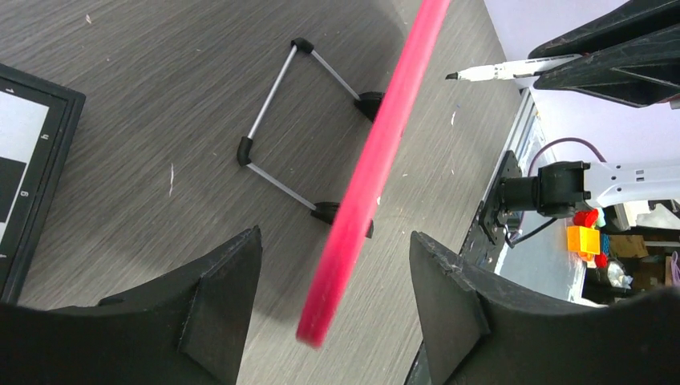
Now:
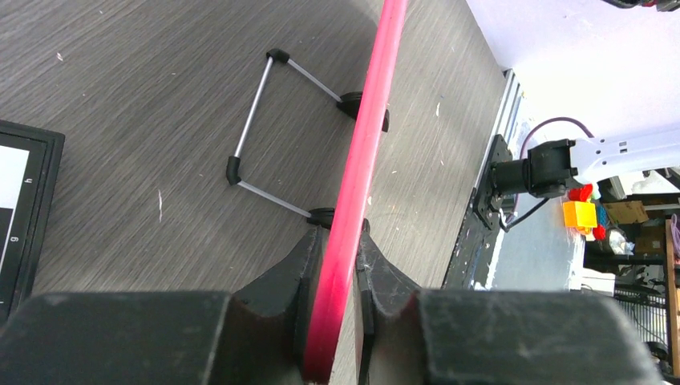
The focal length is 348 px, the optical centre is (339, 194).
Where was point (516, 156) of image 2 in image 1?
[525, 173]
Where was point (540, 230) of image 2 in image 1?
[542, 251]
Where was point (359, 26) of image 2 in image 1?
[383, 27]
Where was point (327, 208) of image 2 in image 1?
[334, 202]
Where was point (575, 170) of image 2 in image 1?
[588, 194]
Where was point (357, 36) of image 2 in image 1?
[380, 37]
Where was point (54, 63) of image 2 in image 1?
[82, 25]
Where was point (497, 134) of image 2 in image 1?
[509, 150]
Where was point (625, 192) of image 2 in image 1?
[629, 223]
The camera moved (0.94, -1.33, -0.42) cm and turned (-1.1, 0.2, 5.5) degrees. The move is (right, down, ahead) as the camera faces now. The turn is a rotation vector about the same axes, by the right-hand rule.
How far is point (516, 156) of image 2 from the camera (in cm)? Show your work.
In image 1: (525, 173)
Lens distortion: small
With the camera's turn undone = (525, 173) rotated by (1.1, -0.2, -5.5) degrees = (521, 149)
Shift in y = 149 - 156 = -7 px, too small to triangulate
Estimated depth: about 76.0 cm
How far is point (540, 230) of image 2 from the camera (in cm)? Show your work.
In image 1: (542, 251)
Lens distortion: small
With the camera's turn undone = (542, 251) rotated by (1.1, -0.2, -5.5) degrees = (544, 225)
Shift in y = 225 - 230 = -5 px, too small to triangulate
Estimated depth: about 80.3 cm
